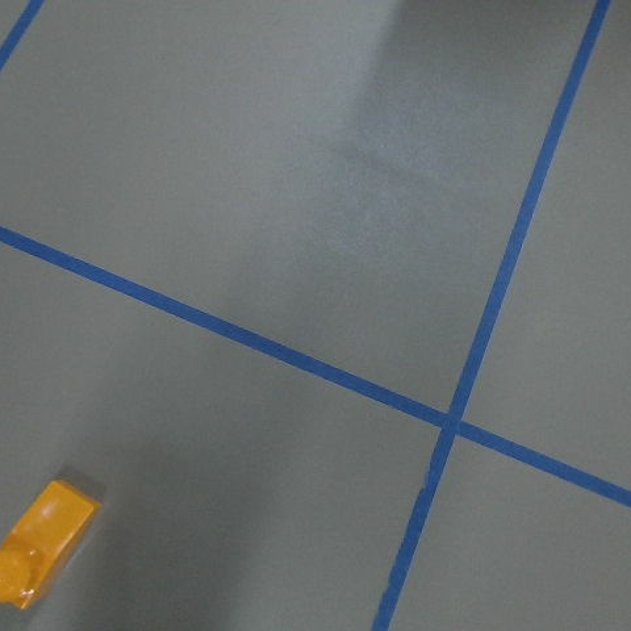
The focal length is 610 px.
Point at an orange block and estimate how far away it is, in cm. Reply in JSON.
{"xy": [23, 571], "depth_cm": 32.5}
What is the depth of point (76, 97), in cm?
44.4
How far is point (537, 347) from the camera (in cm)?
41.6
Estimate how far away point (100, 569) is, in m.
0.374
